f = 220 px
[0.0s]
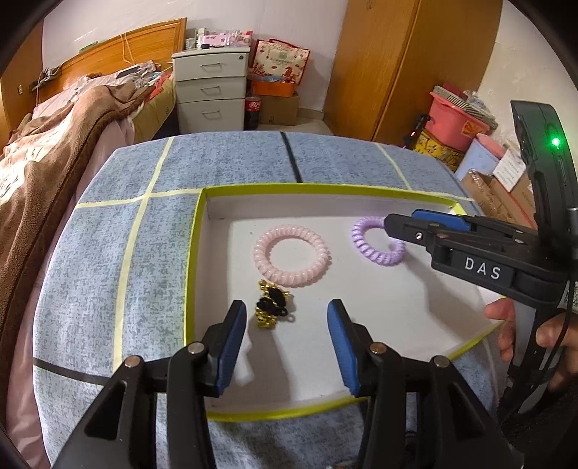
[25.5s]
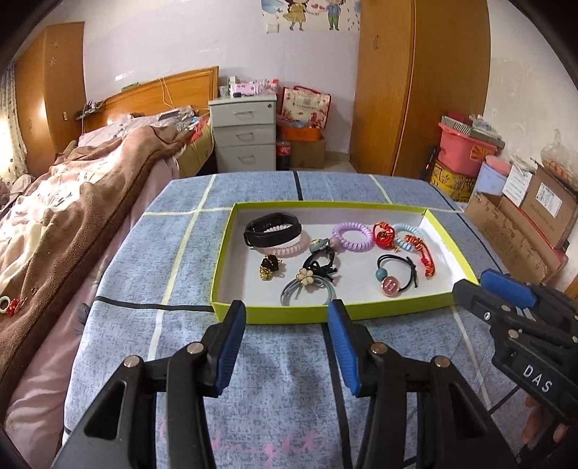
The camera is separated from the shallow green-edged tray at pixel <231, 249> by 9.4 inches.
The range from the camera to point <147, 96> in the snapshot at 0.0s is 26.7 inches.
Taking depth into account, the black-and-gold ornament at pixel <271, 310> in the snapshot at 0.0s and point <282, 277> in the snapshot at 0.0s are 1.1 inches apart.
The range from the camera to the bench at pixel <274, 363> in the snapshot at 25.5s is 6.3 inches.
